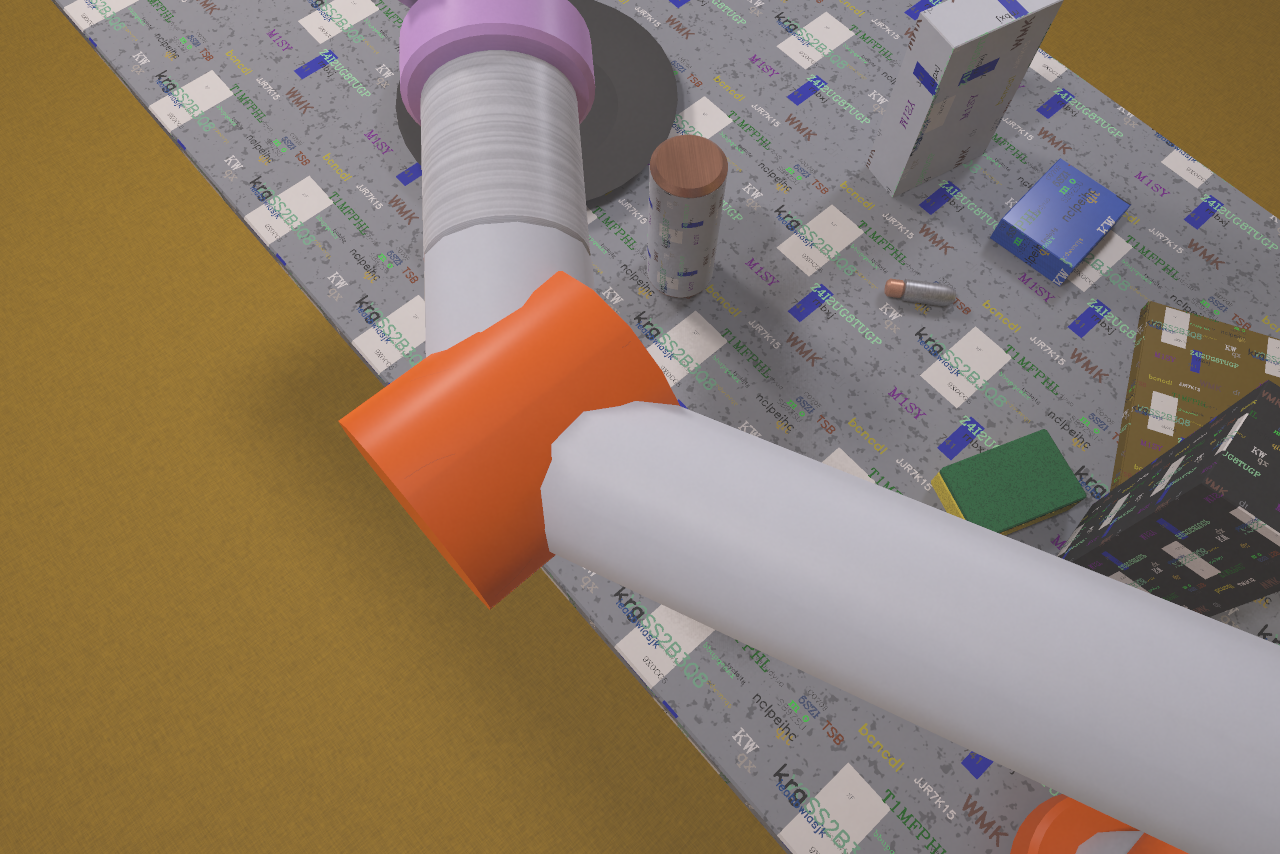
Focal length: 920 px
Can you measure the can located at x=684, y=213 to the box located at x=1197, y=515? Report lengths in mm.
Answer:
around 355 millimeters
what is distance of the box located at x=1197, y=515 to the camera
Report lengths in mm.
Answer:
around 477 millimeters
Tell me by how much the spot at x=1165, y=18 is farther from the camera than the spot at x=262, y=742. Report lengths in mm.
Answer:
around 535 millimeters
